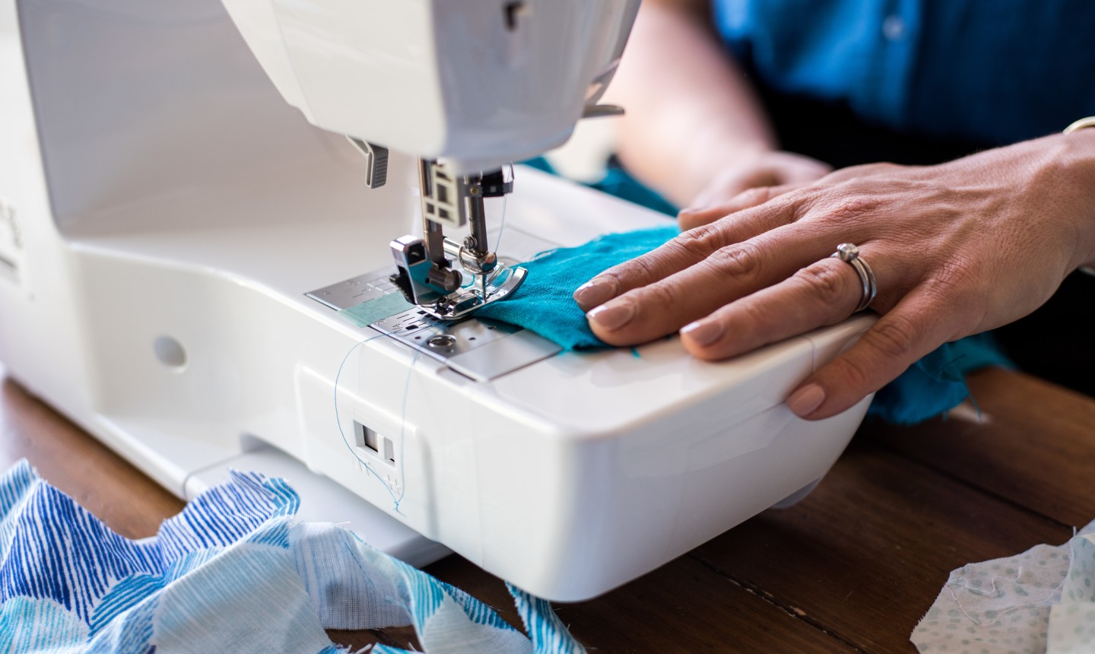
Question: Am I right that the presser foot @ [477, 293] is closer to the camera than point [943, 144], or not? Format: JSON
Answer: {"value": true}

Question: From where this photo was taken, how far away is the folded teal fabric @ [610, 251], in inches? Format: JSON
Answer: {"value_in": 20.8}

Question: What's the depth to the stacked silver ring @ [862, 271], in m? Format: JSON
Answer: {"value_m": 0.482}

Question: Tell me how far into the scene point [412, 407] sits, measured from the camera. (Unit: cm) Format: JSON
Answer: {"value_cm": 46.1}

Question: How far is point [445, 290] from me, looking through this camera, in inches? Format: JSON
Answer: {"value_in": 19.0}

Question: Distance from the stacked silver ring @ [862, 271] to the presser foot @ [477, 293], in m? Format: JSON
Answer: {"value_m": 0.119}

